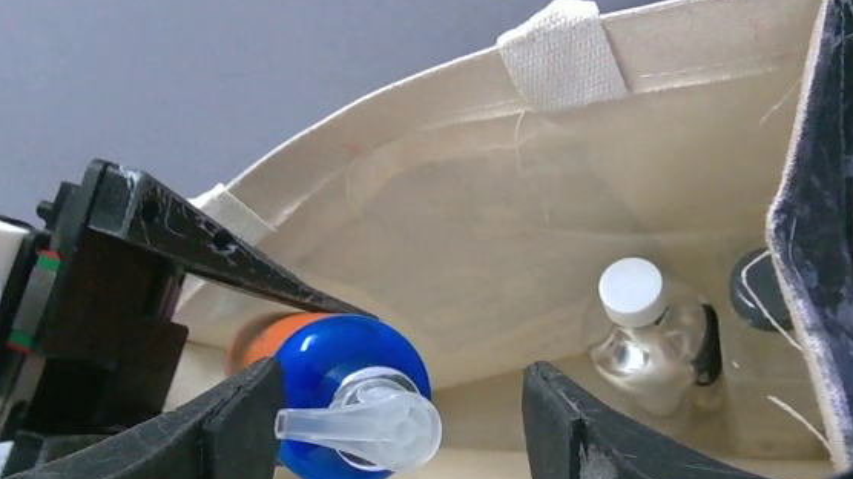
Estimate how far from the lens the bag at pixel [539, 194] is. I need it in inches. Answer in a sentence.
Seen from the camera, the bag at pixel [539, 194] lies at a depth of 11.5 inches.
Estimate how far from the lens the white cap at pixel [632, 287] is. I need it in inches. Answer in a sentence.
Seen from the camera, the white cap at pixel [632, 287] lies at a depth of 11.5 inches.
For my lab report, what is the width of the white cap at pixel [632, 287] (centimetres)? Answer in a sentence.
The white cap at pixel [632, 287] has a width of 2.9 centimetres.
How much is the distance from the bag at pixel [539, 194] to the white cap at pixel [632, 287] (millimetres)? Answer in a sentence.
The segment joining the bag at pixel [539, 194] and the white cap at pixel [632, 287] has a length of 64 millimetres.
